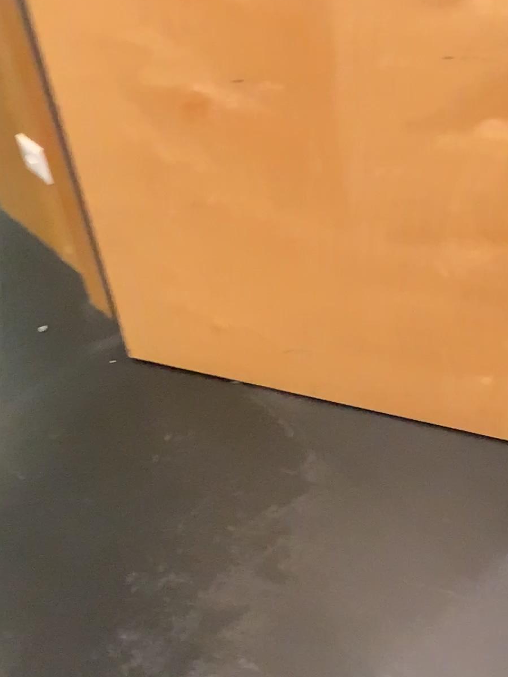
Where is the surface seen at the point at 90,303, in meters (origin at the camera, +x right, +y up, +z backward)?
(-0.36, 0.08, -1.96)

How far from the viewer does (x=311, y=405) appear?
1730 mm

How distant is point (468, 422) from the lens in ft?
5.35

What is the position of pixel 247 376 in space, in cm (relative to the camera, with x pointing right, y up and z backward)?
(-1, -7, -176)

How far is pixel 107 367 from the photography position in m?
1.86

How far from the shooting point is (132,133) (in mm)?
1425

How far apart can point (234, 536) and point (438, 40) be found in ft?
2.82

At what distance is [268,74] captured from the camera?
126 cm

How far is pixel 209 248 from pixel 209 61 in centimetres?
36

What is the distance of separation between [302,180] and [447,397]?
19.5 inches

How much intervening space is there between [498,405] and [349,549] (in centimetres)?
36

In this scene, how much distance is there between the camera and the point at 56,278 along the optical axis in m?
2.07

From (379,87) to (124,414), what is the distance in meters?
0.84

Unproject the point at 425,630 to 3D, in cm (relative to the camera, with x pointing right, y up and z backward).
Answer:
(26, -45, -139)

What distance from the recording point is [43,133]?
1.72 metres

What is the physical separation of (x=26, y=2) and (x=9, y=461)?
2.75 ft

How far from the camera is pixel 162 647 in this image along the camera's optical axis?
1.41 m

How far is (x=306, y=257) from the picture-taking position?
1.48 m
